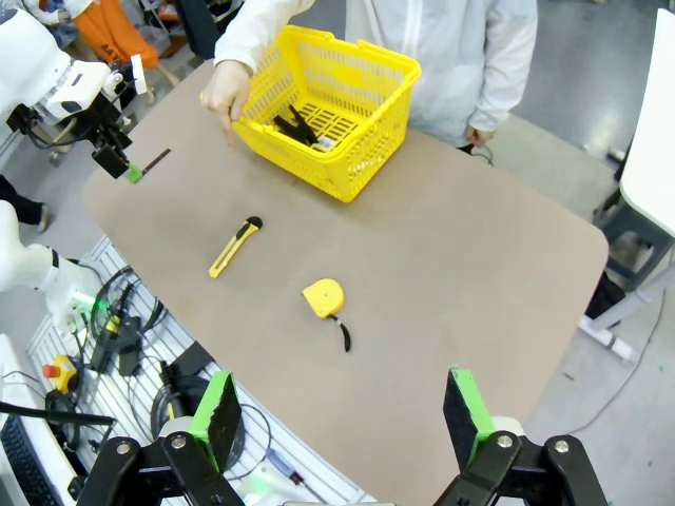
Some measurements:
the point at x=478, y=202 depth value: 66.0 cm
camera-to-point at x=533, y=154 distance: 177.7 cm
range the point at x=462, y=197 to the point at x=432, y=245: 11.2 cm
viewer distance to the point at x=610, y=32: 205.7 cm
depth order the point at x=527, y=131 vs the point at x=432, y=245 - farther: the point at x=527, y=131
